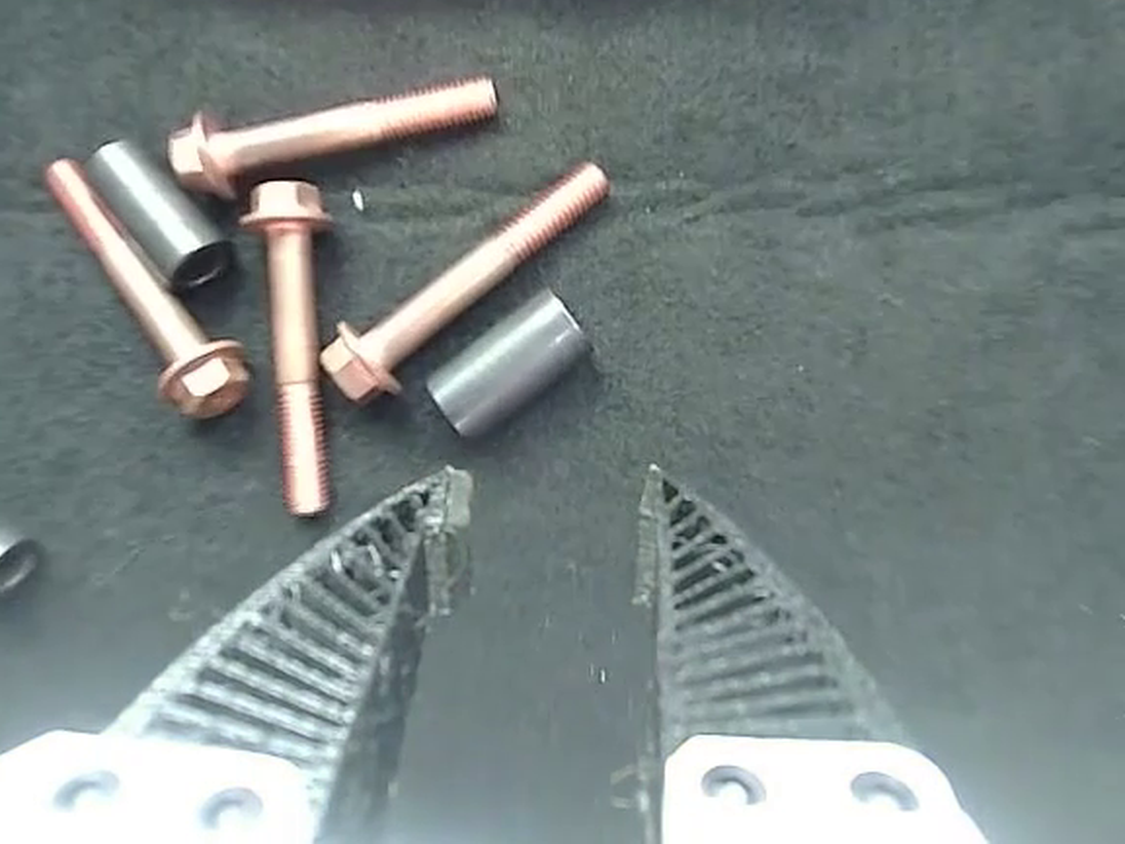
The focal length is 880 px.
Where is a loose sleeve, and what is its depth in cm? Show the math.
Pixel: (507, 363)
Edges: (444, 417), (571, 317)
Apparent span = √((571 − 444)² + (417 − 317)²) = 162 px
True span ≈ 3.6 cm
Distance from the camera = focal length × true span ÷ apparent span = 880 × 3.6 ÷ 162 = 19.6 cm
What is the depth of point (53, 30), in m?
0.24
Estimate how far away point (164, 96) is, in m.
0.23
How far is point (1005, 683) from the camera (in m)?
0.18
